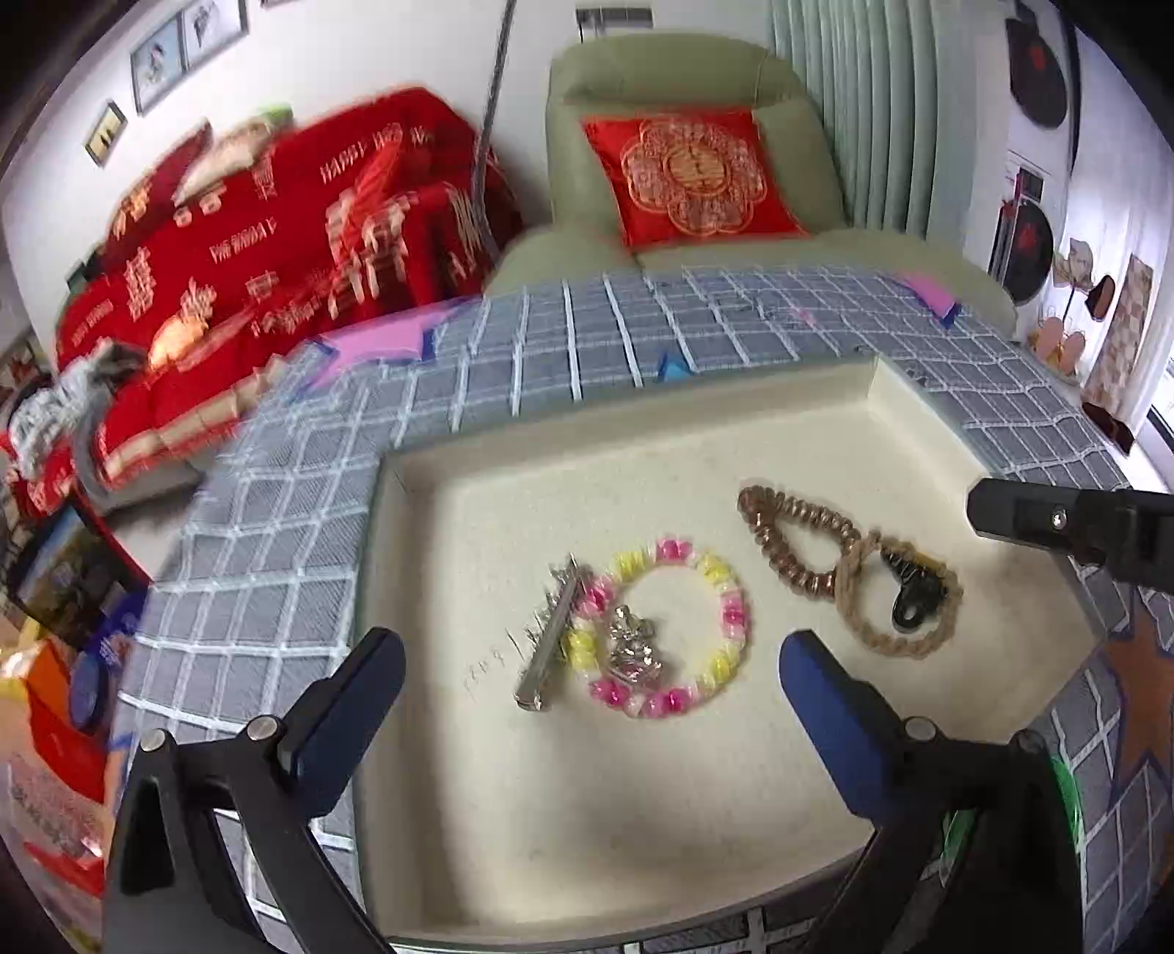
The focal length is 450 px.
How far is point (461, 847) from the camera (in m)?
0.115
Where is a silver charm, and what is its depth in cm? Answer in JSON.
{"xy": [633, 660], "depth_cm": 15.2}
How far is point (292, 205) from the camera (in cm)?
95.8
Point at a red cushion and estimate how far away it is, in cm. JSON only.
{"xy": [690, 177], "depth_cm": 74.2}
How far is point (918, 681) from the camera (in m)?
0.131
